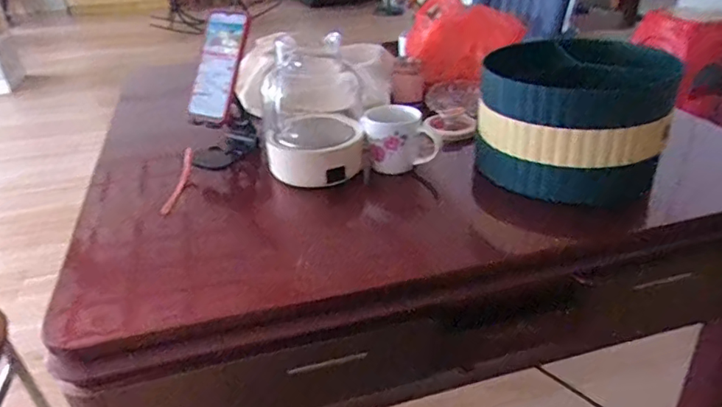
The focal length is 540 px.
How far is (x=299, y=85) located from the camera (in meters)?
0.89

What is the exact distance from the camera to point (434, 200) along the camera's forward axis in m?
0.79

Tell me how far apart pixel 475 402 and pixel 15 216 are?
5.709 ft

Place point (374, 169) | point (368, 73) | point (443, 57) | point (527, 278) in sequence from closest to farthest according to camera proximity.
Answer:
point (527, 278) → point (374, 169) → point (368, 73) → point (443, 57)

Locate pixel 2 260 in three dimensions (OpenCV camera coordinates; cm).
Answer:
(-114.6, 18.3, 172.7)

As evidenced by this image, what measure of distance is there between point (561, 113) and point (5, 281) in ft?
5.50

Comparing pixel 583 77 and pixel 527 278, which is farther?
pixel 583 77

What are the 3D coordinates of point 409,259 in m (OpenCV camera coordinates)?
(0.076, 0.088, 0.854)

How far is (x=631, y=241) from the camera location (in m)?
0.61

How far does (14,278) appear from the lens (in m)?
1.65

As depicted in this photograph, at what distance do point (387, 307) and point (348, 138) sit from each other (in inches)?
11.14

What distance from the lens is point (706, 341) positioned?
2.584 feet

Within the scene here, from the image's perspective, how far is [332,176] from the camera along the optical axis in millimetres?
720

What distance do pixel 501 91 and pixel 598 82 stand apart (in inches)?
6.49

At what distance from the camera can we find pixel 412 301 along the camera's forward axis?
579mm

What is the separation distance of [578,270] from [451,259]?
25.0 centimetres

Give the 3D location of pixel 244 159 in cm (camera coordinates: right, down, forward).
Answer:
(-18.8, -7.1, 87.7)

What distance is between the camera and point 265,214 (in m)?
0.88

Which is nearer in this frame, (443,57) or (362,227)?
(362,227)

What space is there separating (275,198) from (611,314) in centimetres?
50.3

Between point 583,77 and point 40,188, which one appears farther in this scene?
point 40,188

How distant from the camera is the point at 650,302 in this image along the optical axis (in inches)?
27.10

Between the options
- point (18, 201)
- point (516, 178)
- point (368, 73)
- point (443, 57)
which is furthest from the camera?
point (18, 201)
